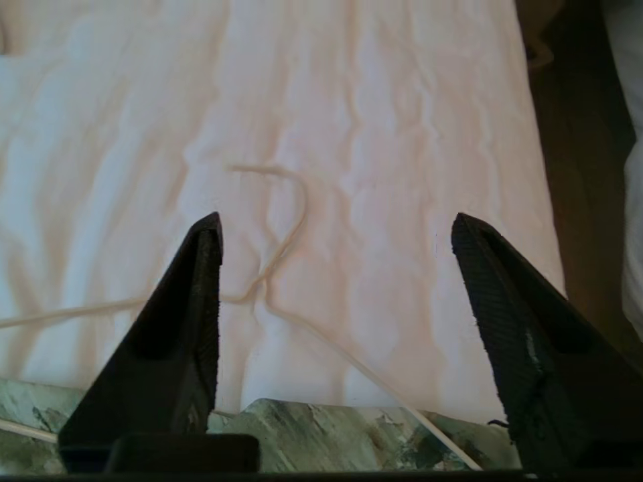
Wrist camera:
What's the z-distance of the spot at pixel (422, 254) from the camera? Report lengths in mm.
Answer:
About 339 millimetres
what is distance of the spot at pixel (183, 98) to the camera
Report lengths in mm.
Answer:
About 362 millimetres
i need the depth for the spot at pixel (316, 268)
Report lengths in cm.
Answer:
About 31.3 centimetres
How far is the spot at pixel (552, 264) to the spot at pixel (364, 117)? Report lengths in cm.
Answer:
About 20.9 centimetres
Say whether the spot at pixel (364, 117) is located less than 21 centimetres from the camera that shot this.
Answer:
Nope
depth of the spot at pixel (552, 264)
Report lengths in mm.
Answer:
About 373 millimetres
